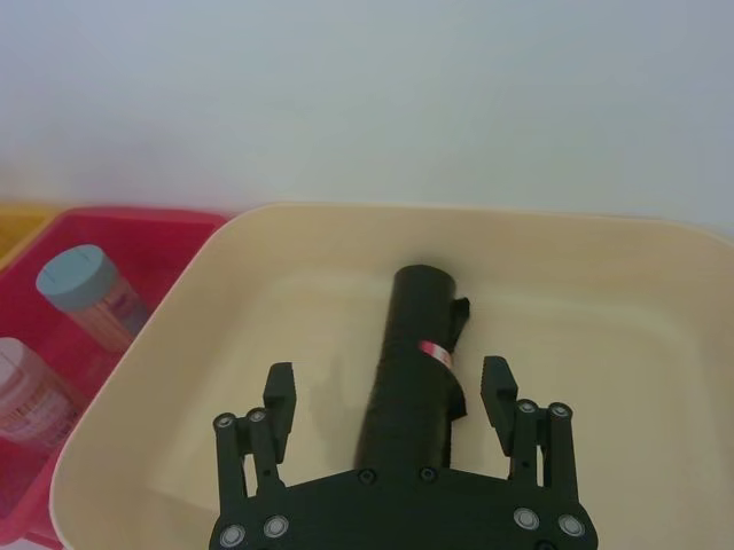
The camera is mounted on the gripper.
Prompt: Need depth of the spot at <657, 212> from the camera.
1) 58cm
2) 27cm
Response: 2)

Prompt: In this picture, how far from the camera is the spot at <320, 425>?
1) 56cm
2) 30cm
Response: 2)

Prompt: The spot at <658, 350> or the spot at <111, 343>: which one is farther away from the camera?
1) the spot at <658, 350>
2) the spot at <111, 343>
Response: 2)

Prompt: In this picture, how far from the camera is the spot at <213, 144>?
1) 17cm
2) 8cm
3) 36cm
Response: 3)

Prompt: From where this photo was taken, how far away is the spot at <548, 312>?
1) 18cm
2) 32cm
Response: 2)

